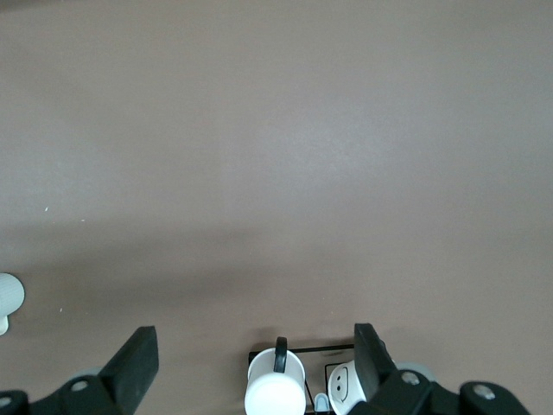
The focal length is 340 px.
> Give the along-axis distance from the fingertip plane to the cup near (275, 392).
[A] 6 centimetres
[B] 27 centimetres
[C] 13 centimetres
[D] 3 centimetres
B
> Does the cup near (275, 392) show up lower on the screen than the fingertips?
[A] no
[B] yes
B
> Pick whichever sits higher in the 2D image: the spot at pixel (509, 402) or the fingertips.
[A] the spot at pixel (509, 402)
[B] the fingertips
B
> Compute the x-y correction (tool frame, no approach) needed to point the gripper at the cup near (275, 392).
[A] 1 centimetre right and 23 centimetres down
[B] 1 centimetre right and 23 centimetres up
A
